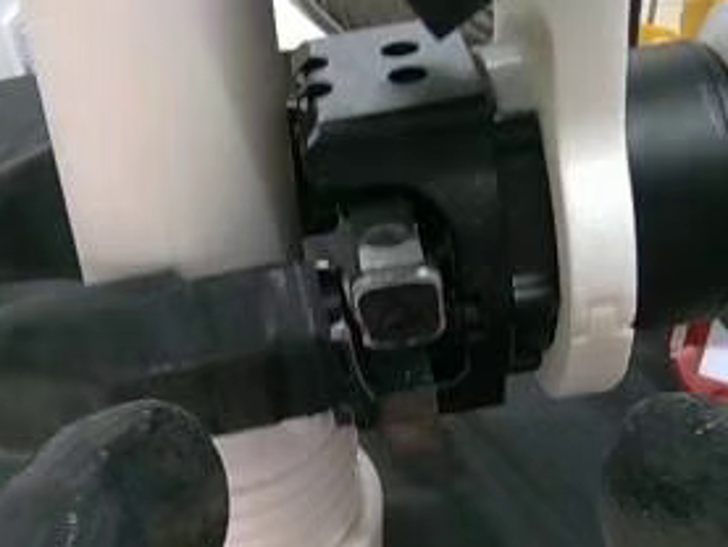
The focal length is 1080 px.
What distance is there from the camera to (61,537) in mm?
69

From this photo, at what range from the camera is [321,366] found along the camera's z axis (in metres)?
0.155

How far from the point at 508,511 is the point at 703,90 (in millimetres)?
99

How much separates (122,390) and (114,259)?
0.081 feet

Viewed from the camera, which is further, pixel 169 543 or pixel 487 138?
pixel 487 138

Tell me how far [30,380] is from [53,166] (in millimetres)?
51

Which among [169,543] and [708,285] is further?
[708,285]

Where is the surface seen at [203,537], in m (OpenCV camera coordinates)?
(-0.015, 0.025, 0.097)

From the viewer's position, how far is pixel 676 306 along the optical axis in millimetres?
180

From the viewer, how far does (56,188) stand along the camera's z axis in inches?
7.45

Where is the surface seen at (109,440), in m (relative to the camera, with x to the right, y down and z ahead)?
(-0.021, 0.014, 0.085)

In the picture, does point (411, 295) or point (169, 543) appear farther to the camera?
point (411, 295)

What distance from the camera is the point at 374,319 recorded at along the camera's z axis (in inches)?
5.96

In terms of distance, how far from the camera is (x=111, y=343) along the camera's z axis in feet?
0.497

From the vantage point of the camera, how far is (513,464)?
24.4cm

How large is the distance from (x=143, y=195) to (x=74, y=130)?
1.4 centimetres

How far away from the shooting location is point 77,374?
15.1 cm

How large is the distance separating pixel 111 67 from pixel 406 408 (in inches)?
2.58

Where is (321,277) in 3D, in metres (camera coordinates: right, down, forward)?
(-0.006, 0.001, 0.159)

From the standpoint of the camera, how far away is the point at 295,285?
0.509ft

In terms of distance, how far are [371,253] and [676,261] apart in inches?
2.07
